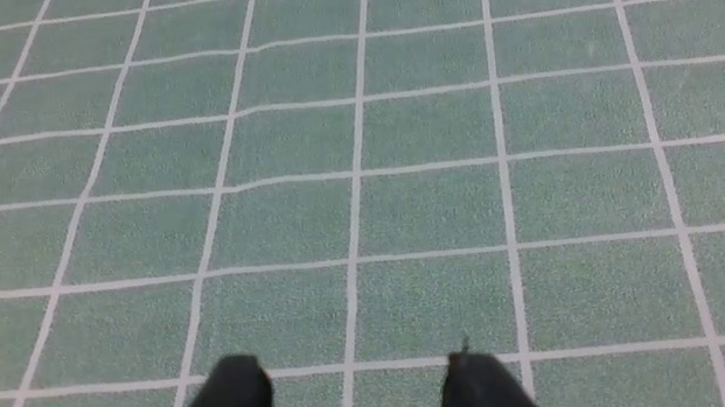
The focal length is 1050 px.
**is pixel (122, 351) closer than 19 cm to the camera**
No

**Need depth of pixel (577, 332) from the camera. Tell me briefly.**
Maybe 28.9 cm.

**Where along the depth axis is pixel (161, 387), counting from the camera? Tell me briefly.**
It's about 29.8 cm away.

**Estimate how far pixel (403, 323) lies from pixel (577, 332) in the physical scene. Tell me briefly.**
About 4.8 cm apart.

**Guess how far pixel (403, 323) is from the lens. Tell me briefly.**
The depth is 30.0 cm.

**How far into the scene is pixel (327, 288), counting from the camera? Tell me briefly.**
Roughly 31.4 cm from the viewpoint.

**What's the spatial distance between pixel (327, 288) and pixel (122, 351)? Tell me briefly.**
Approximately 6.3 cm.

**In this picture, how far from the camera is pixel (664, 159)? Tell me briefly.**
Estimated at 33.0 cm.

